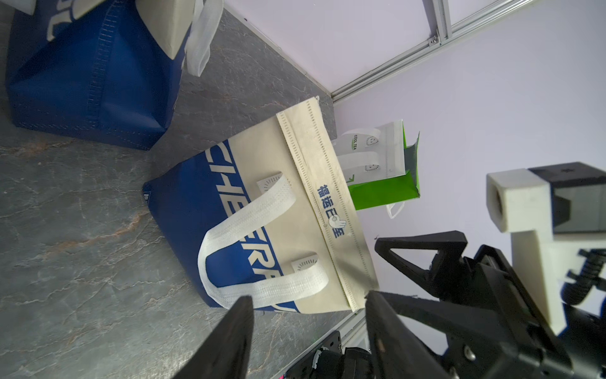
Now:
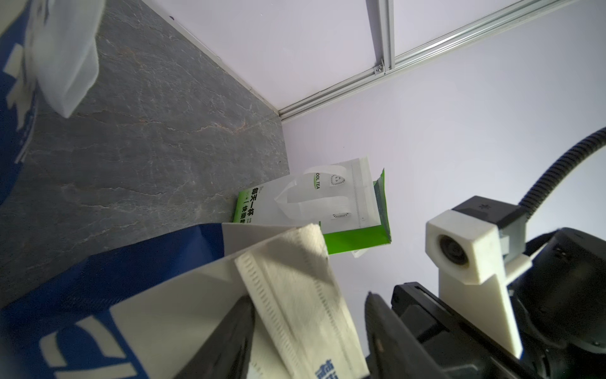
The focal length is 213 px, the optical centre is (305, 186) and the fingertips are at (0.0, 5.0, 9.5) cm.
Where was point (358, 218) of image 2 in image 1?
[386, 170]
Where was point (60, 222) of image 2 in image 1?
[183, 156]
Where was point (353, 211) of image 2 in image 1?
[383, 165]
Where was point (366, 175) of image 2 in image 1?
[398, 135]
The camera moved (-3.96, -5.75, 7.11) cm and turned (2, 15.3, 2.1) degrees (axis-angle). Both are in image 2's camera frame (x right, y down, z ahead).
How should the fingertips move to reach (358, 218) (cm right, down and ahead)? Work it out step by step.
Same point in image 1: (386, 170)
Lens distortion: small, but non-square pixels can throw off triangulation
Estimated depth ≈ 30.1 cm
Right of the camera ≈ 7.5 cm
Down from the camera ≈ 4.2 cm
From the fingertips = (right, down, depth) - fingertips = (7.5, 4.2, 30.1) - (0.0, 5.0, 9.5) = (7.5, -0.8, 20.6) cm
Would closing now pinch that exact spot? no
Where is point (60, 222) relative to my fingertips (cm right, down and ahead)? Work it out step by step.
Same point in image 1: (183, 156)
Lens distortion: small, but non-square pixels can throw off triangulation
Estimated depth ≈ 20.5 cm
Right of the camera ≈ -23.7 cm
Down from the camera ≈ 3.2 cm
From the fingertips = (right, down, depth) - fingertips = (-23.7, 3.2, 20.5) - (0.0, 5.0, 9.5) = (-23.7, -1.8, 11.0) cm
Would closing now pinch that exact spot? no
